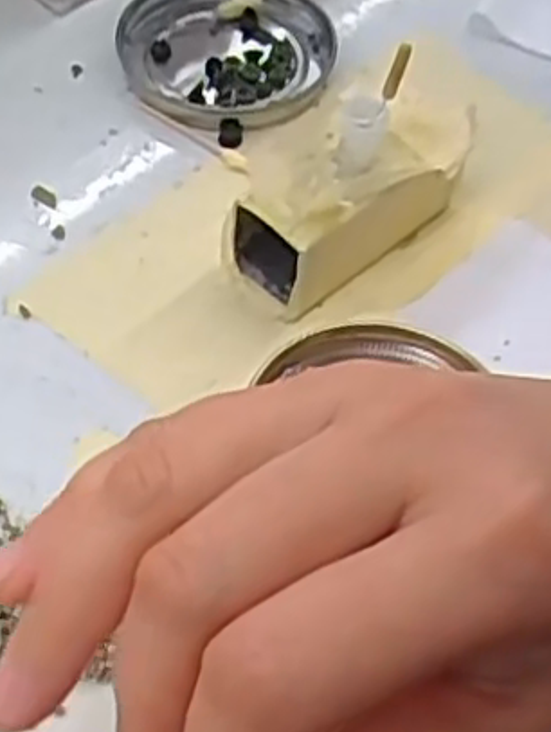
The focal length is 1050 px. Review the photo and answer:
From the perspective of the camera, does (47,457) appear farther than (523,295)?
No

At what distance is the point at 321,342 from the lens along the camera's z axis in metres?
0.334

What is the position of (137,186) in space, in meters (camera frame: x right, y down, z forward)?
(-0.048, -0.060, 0.380)

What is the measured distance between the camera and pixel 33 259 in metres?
0.355

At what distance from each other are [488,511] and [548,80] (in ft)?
1.060

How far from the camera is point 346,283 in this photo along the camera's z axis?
36.1 centimetres

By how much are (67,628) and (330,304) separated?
21.0cm

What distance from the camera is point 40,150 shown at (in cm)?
38.8

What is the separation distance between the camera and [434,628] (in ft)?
0.463

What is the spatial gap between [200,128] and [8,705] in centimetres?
27.3

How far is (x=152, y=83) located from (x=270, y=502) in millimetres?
290

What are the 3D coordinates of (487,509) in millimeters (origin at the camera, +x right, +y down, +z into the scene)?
(29, 20, 148)

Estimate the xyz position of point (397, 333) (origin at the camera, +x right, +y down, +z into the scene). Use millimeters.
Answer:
(36, -8, 333)

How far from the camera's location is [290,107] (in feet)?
1.332

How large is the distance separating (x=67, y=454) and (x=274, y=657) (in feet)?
0.606

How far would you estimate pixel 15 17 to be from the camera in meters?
0.433

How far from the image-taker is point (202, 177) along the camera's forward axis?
386 mm

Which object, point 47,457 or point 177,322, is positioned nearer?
point 47,457

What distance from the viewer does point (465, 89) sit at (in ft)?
1.387

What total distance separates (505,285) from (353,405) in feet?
0.691
